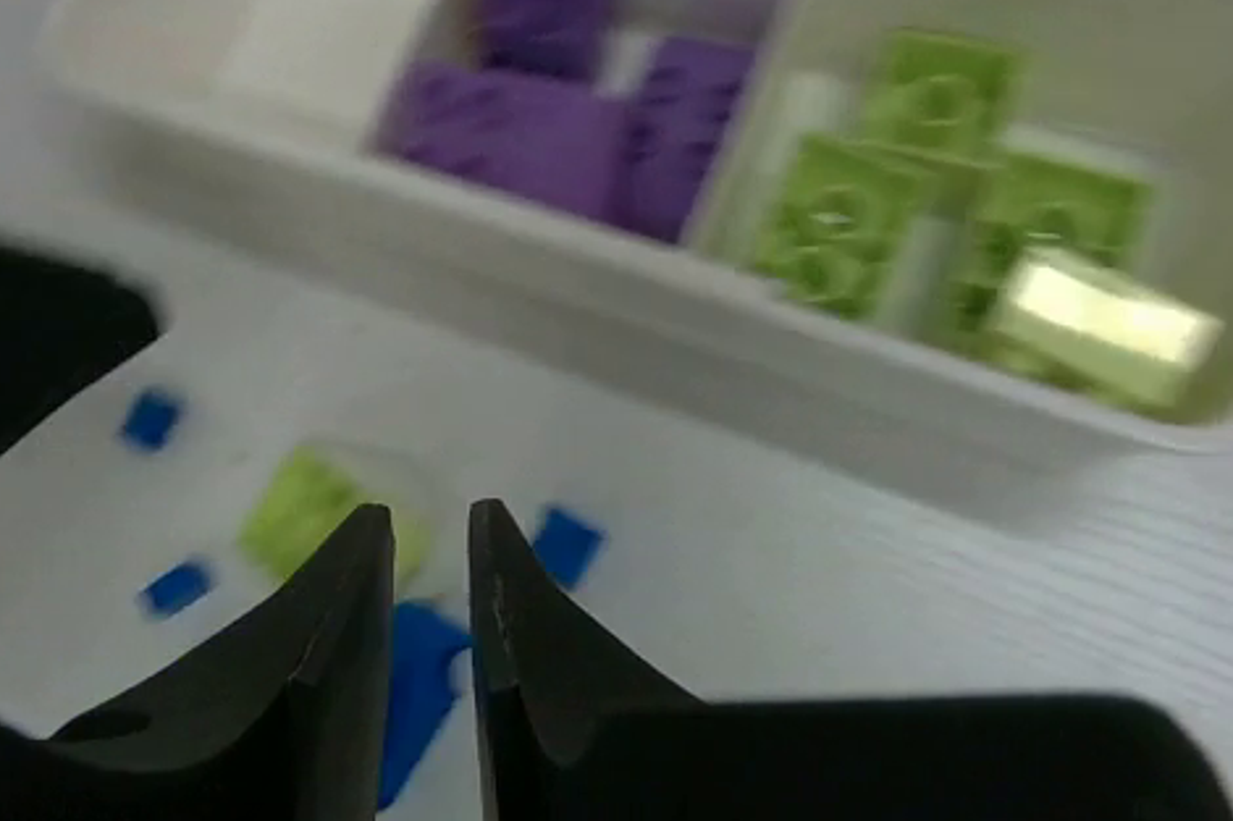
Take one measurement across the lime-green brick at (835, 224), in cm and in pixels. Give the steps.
Physical size ≈ 2.8 cm
Opposite edges: (778, 199), (896, 251)
Apparent size = √((896 - 778)² + (251 - 199)²) = 129 px
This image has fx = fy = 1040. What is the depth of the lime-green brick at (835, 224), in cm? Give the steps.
Distance = focal length · physical size / apparent size = 1040 · 2.8 / 129 = 22.6 cm
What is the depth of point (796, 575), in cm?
24.2
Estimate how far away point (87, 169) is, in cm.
33.2
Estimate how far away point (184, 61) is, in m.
0.31
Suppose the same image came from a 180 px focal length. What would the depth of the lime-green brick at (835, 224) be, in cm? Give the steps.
Distance = focal length · physical size / apparent size = 180 · 2.8 / 129 = 3.9 cm
